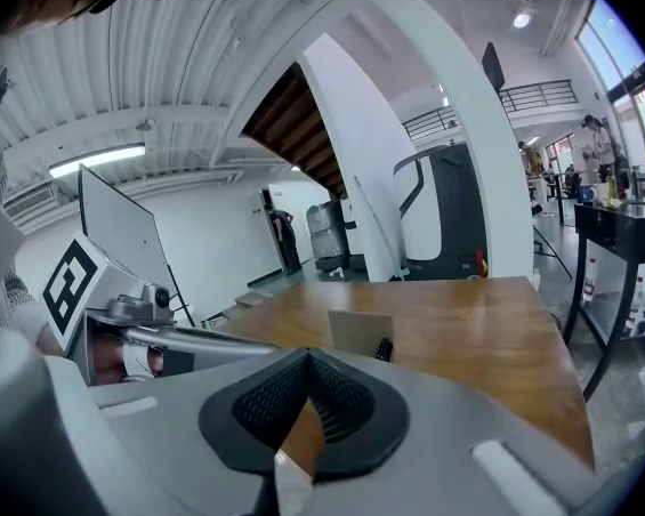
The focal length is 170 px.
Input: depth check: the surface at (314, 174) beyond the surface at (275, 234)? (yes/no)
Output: no
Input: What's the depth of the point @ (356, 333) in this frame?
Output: 0.6 feet, roughly.
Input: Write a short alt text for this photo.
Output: A wide-angle gripper view of a wooden table in a bright, white-walled workspace.
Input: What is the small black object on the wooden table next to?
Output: A grey-beige rectangular object
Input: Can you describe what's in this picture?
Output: A gripper with a black-and-white square marker beside it faces a wooden table in an open indoor space, with a dark side table on the right and people in the background.
